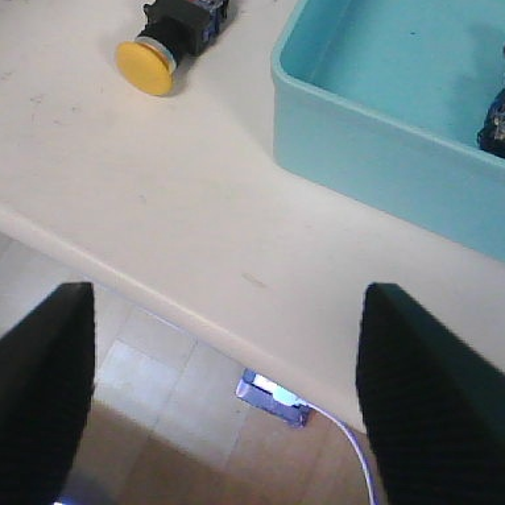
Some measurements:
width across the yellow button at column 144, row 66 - 0.038 m
